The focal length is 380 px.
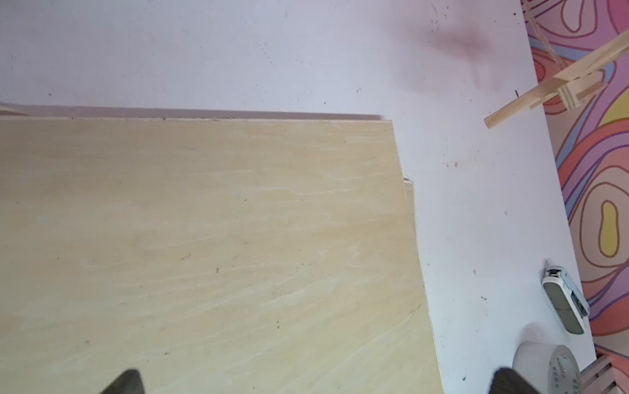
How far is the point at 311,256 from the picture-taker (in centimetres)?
34.3

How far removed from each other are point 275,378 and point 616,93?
0.744 metres

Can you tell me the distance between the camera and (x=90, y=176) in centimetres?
25.4

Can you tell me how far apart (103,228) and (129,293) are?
4.4 cm

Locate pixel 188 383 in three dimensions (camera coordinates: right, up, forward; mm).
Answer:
(-87, -120, 270)

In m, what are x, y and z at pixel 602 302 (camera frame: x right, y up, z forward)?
(0.529, -0.180, 0.698)

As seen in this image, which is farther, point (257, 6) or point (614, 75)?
point (614, 75)

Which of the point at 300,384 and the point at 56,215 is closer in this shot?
the point at 56,215

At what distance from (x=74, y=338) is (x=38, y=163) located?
105 mm

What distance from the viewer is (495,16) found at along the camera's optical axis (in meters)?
0.669

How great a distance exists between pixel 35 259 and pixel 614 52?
481mm

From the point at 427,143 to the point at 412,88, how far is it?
0.233 ft

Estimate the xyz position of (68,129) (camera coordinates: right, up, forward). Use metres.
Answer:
(-0.163, 0.042, 0.250)

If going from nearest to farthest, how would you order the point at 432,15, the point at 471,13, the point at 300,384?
the point at 300,384 < the point at 432,15 < the point at 471,13

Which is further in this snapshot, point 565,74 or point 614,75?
point 614,75

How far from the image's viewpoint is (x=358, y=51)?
0.446 metres

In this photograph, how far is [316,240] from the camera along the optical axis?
0.349 m

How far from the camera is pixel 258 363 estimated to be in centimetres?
30.0

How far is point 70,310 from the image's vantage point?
239mm

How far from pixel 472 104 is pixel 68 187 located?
53.4 centimetres

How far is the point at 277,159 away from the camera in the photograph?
0.339 meters

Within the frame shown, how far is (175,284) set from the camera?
10.78 inches

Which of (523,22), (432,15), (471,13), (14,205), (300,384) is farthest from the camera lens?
(523,22)
